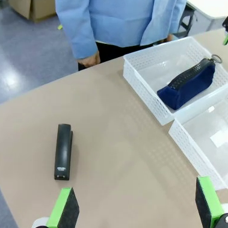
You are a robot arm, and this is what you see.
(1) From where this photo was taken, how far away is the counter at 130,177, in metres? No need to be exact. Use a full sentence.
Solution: Relative to the camera, the counter at 130,177 sits at a depth of 0.49 m.
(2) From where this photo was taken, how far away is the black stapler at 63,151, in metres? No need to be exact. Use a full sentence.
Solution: Relative to the camera, the black stapler at 63,151 sits at a depth of 0.44 m.
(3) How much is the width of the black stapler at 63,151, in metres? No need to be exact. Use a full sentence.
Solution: The real width of the black stapler at 63,151 is roughly 0.03 m.
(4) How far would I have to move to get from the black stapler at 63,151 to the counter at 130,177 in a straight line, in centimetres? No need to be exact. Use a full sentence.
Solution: The real-world distance between the black stapler at 63,151 and the counter at 130,177 is approximately 16 cm.
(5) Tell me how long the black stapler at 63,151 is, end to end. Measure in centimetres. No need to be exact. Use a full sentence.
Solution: The span of the black stapler at 63,151 along its longest direction is 12 cm.
